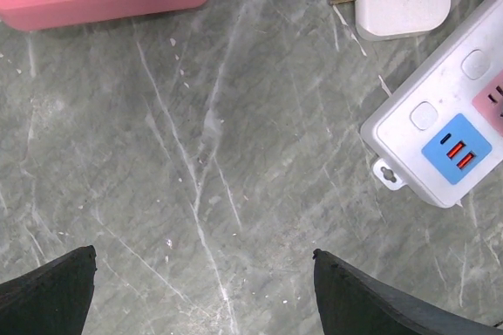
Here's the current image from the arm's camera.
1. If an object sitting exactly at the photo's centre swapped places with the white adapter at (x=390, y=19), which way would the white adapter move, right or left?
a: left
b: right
a
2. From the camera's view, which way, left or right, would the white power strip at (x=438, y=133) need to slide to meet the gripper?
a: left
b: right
a
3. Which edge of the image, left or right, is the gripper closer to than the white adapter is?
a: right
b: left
b
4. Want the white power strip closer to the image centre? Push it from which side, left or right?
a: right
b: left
a
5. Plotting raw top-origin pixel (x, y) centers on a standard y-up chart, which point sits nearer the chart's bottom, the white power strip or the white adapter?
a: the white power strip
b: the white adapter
b
